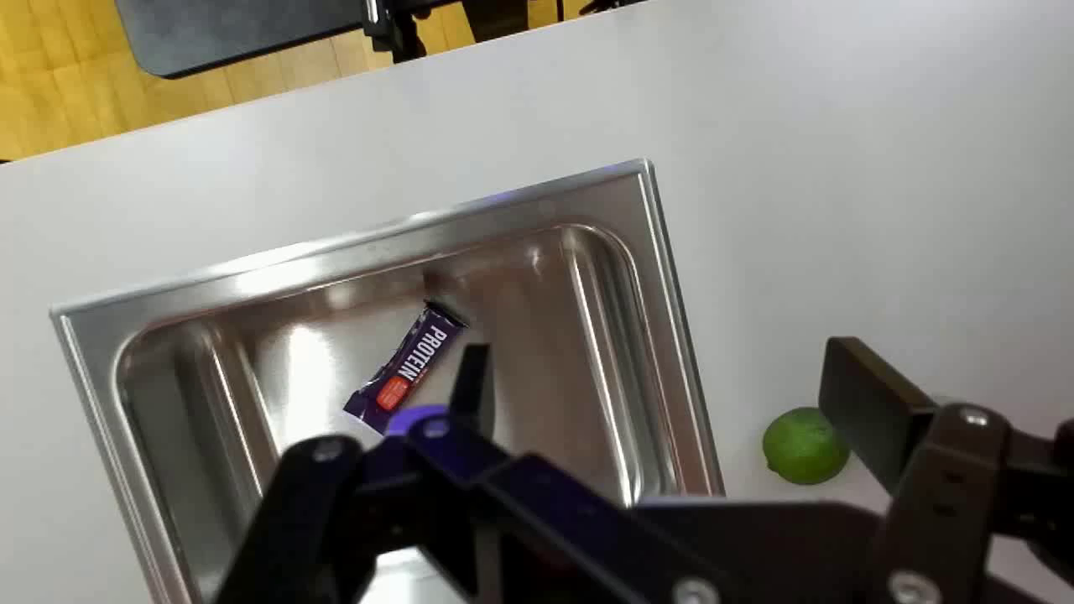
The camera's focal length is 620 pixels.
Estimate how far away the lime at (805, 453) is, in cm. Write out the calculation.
Real span ≈ 7.0 cm
Opposite edges: (777, 417), (826, 480)
Apparent span = √((826 - 777)² + (480 - 417)²) = 80 px
Depth = focal length × real span / apparent span = 620 × 7.0 / 80 = 54.2 cm
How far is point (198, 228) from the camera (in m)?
0.56
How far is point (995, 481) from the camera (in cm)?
9.3
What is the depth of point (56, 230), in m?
0.56
